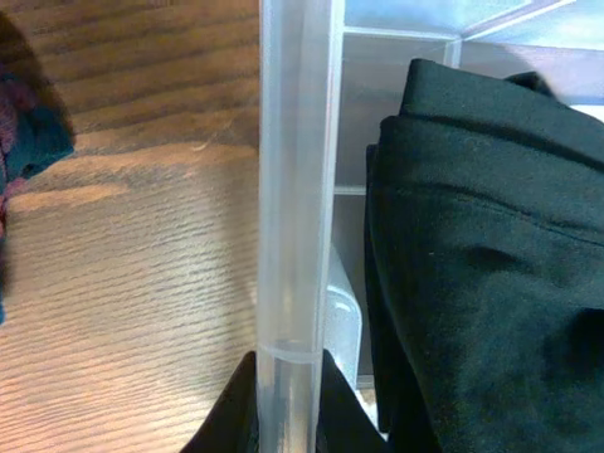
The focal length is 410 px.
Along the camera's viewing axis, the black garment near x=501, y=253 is 18 centimeters out.
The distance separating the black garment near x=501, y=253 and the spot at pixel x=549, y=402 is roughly 7 centimeters.
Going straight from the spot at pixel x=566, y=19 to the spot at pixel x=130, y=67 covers 19 centimeters.
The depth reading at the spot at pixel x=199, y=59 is 17 centimeters.
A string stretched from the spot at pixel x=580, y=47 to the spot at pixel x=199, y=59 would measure 18 centimeters.
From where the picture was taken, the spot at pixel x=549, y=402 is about 19 centimeters away.
